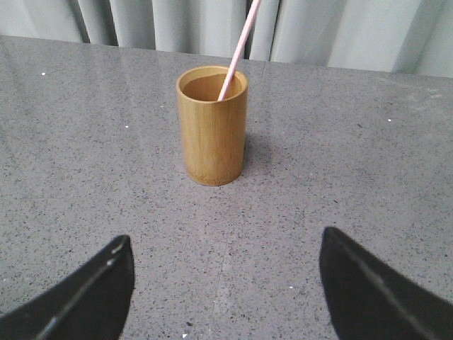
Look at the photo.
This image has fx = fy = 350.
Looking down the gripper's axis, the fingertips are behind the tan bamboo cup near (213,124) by 26.9 cm.
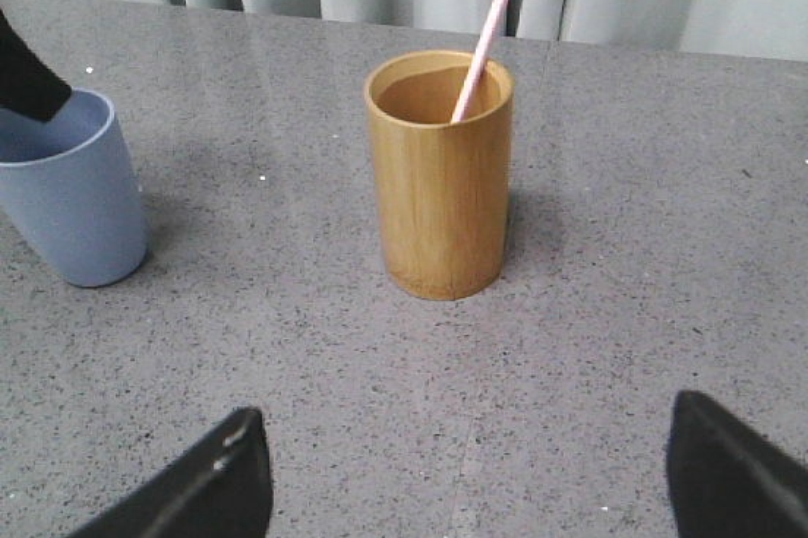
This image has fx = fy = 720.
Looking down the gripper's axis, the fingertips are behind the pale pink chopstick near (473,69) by 31.8 cm.
